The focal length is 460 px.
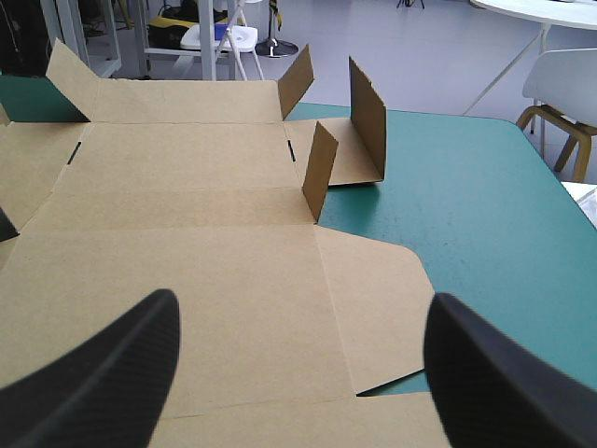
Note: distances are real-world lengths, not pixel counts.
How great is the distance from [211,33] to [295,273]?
148.9 centimetres

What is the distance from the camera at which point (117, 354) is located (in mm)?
86

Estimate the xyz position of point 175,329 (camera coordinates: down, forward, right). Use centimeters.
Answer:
(3.2, 12.0, -3.1)

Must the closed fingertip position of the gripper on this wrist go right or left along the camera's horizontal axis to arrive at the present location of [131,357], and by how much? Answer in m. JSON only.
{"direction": "left", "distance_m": 0.034}

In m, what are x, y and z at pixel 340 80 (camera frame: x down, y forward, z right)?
(-0.655, 2.462, 0.230)

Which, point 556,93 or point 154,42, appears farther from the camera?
point 154,42

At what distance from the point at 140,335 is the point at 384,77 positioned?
8.585 ft

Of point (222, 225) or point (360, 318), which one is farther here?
point (222, 225)

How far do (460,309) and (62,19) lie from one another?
1.892 metres

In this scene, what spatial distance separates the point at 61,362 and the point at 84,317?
12.65 inches

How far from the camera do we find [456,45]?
3.168m

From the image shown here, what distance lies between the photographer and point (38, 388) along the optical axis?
0.074 meters

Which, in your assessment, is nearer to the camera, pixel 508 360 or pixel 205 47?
pixel 508 360

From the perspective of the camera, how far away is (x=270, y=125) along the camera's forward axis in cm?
68.6

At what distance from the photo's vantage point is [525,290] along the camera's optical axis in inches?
17.15

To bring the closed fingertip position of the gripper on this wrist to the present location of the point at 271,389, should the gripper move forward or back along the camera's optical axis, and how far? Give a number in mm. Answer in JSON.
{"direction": "forward", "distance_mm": 207}

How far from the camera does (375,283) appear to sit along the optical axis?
427 millimetres

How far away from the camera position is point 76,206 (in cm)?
49.0

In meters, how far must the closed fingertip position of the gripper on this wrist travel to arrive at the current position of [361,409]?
0.232

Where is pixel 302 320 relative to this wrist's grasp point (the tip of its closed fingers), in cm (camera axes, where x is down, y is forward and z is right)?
(6.6, 26.3, 0.3)

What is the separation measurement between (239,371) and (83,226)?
0.236 meters

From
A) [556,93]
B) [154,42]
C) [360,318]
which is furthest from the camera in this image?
[154,42]

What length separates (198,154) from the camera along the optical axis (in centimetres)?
60.1

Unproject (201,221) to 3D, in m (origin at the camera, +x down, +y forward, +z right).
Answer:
(0.019, 0.486, -0.101)

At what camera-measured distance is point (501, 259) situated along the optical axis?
0.469 m

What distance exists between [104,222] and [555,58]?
67.28 inches

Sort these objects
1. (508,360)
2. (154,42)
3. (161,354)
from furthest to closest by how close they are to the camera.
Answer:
(154,42) > (161,354) > (508,360)
